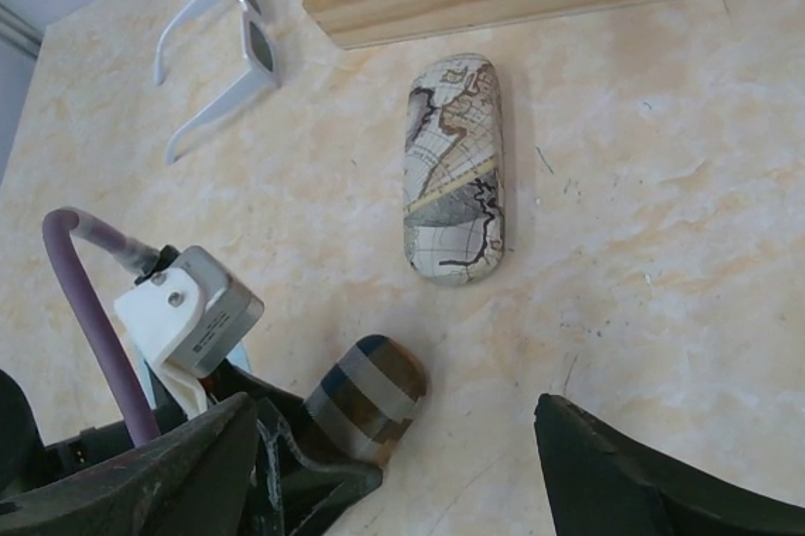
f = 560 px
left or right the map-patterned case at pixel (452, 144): right
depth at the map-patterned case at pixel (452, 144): 34.0 cm
